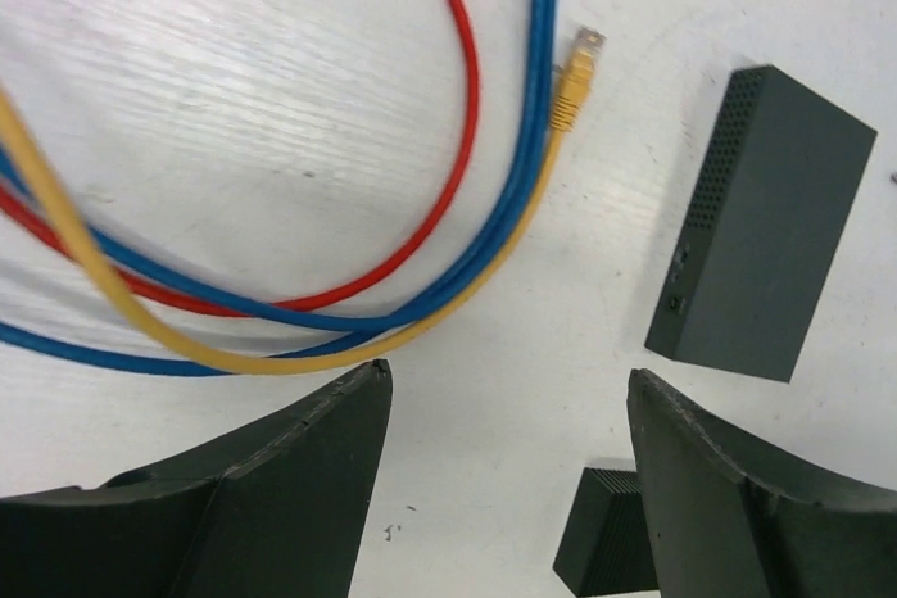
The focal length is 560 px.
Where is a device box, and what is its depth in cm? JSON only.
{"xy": [791, 146], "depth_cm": 29.6}
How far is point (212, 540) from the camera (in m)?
0.068
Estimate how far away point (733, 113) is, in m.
0.291
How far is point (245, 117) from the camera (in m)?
0.209
